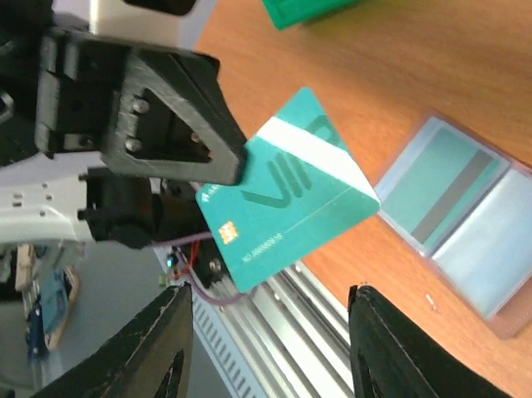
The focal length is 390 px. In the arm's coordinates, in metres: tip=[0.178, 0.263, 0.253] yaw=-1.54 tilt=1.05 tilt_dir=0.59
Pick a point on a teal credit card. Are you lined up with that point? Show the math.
Teal credit card: at (304, 191)
Spot straight below the gripper: (503, 313)
Gap right in the picture ≈ -0.017 m
Gap up in the picture ≈ 0.042 m
Picture right, in the arm's axes = (cos(yaw), sin(yaw)) = (cos(-1.54), sin(-1.54)) = (0.031, -1.000)
Picture up, in the arm's axes = (-sin(yaw), cos(yaw)) = (1.000, 0.031)
Move = gap right × picture right + gap up × picture up = -0.017 × (0.031, -1.000) + 0.042 × (1.000, 0.031) = (0.041, 0.018) m
Target = tip + move = (0.178, 0.263) + (0.041, 0.018) = (0.219, 0.281) m
Length of the move = √(0.041² + 0.018²) = 0.045 m
Lined up (within 0.02 m)? 0.045 ≥ 0.02, so no
